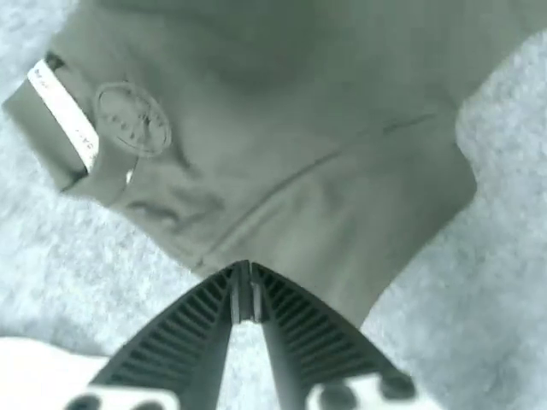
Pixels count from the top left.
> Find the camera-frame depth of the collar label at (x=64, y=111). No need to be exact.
The camera is 0.18 metres from the collar label at (x=64, y=111).
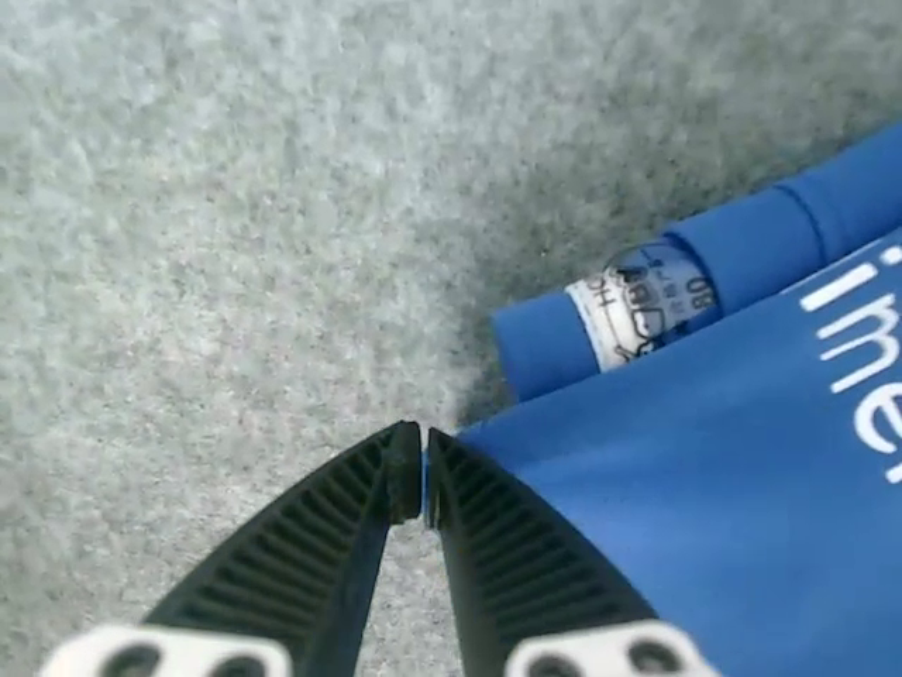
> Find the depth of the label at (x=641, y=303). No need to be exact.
The camera is 0.12 metres from the label at (x=641, y=303).
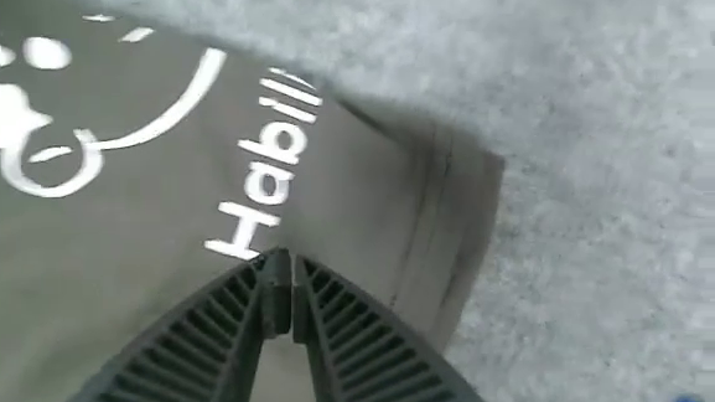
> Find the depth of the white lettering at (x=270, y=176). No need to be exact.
The camera is 0.20 metres from the white lettering at (x=270, y=176).
